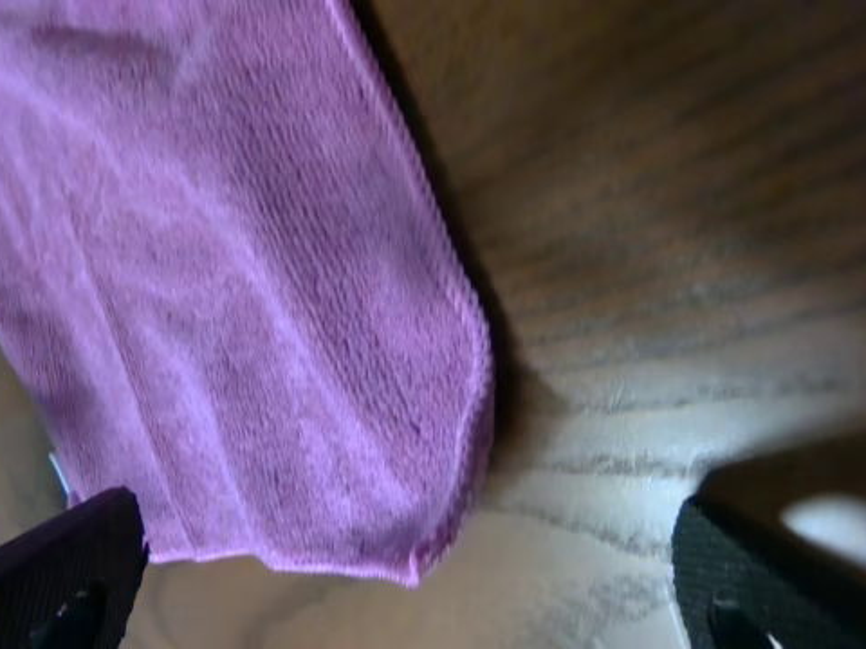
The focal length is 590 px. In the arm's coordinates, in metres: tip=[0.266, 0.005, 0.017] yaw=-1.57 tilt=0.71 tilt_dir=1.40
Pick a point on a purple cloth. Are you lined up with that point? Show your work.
Purple cloth: at (224, 296)
Spot straight below the gripper: (487, 470)
Error right in the picture ≈ -0.097 m
Error up in the picture ≈ 0.016 m
Picture right, in the arm's axes = (cos(yaw), sin(yaw)) = (cos(-1.57), sin(-1.57)) = (0.001, -1.000)
Picture up, in the arm's axes = (-sin(yaw), cos(yaw)) = (1.000, 0.001)
Move = error right * picture right + error up * picture up = -0.097 * (0.001, -1.000) + 0.016 * (1.000, 0.001) = (0.016, 0.097) m
New position = tip + move = (0.266, 0.005) + (0.016, 0.097) = (0.282, 0.102) m
Distance to move = sqrt(0.016^2 + 0.097^2) = 0.098 m
Lined up (within 0.02 m)? 0.098 >= 0.02, so no
